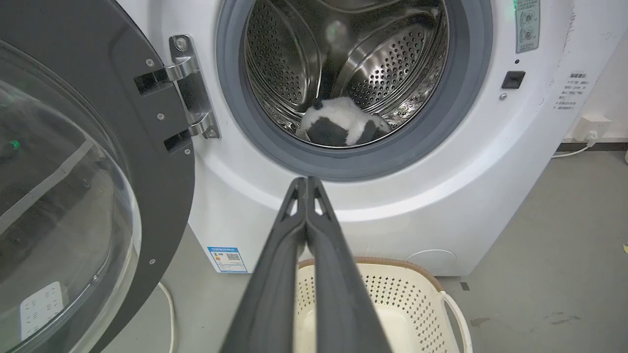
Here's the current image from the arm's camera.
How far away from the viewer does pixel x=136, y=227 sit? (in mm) 235 mm
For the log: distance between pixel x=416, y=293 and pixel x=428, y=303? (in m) 0.029 m
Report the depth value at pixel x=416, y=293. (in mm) 468 mm
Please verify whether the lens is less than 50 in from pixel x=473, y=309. Yes
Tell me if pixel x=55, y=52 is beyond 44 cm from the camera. No
